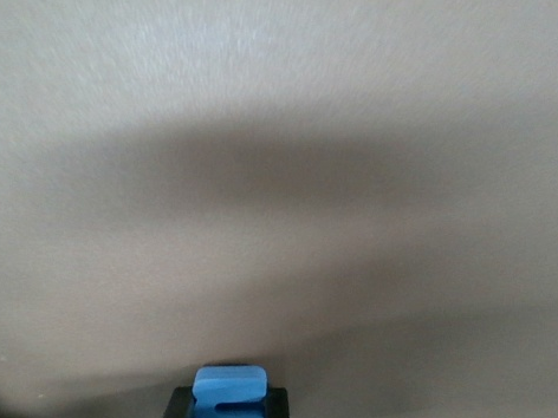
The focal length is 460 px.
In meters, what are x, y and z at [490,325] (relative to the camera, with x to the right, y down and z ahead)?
(0.072, 0.040, 0.157)

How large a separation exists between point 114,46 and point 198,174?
43 mm

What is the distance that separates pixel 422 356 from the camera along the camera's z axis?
15.8cm

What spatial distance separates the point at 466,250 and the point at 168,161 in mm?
99

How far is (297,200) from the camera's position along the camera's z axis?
14.4cm

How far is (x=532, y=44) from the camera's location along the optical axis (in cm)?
13.8

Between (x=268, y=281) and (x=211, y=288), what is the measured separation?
0.019 metres

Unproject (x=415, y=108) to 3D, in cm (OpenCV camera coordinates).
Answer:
(4.0, -3.0, 14.0)

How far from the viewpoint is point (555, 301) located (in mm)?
156

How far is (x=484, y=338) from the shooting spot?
158mm

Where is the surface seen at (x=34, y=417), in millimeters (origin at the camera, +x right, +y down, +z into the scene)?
(-88, 75, 155)

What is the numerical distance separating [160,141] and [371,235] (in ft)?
0.237

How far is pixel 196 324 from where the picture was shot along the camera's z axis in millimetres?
152

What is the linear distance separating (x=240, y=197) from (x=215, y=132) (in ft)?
0.069

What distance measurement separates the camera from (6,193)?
139 mm

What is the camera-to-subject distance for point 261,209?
0.473ft

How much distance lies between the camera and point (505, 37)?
0.450 feet

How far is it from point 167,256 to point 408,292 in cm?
8.0
